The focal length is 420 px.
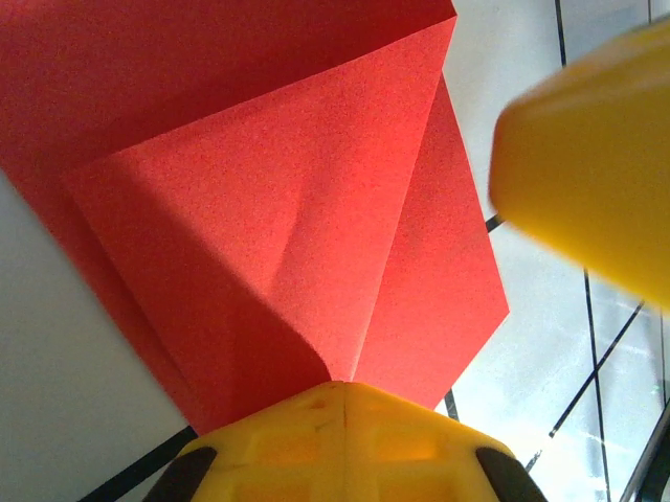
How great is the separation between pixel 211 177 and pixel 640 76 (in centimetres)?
6.3

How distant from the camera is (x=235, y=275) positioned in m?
0.08

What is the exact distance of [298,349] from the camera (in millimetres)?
86

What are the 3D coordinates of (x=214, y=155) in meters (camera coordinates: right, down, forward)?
(-0.021, -0.017, 0.072)

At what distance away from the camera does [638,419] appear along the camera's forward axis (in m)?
0.24

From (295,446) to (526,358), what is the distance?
0.11m

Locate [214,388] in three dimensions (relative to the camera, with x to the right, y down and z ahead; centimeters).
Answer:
(-2.2, 2.5, 7.6)

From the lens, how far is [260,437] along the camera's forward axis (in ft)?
0.23

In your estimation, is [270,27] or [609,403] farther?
[609,403]

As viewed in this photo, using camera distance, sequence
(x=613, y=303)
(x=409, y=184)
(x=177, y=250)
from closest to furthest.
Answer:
(x=177, y=250)
(x=409, y=184)
(x=613, y=303)

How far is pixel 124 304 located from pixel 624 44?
0.09 m

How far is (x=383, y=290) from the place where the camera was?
101 mm

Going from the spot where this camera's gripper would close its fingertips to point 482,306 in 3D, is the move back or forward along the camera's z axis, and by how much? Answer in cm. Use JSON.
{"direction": "forward", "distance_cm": 3.7}

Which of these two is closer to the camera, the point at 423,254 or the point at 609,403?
the point at 423,254

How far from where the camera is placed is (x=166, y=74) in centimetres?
6.7

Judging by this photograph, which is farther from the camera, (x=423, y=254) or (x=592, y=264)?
(x=423, y=254)

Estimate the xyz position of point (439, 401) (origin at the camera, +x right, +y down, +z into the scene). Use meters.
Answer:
(0.031, 0.043, 0.121)

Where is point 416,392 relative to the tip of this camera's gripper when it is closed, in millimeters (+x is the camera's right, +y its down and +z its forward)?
(22, 4, 20)

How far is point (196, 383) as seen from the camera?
0.07 m

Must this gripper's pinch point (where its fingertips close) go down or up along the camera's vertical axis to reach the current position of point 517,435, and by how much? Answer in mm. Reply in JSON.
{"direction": "down", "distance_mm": 34}

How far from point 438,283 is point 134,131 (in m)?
0.08

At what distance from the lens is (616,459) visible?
0.23 m

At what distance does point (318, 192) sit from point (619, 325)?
0.20 meters

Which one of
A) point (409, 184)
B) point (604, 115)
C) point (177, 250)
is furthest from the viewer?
point (409, 184)

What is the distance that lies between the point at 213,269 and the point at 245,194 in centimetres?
1.5

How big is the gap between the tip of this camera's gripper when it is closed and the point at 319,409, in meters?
0.02

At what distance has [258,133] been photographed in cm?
7.6
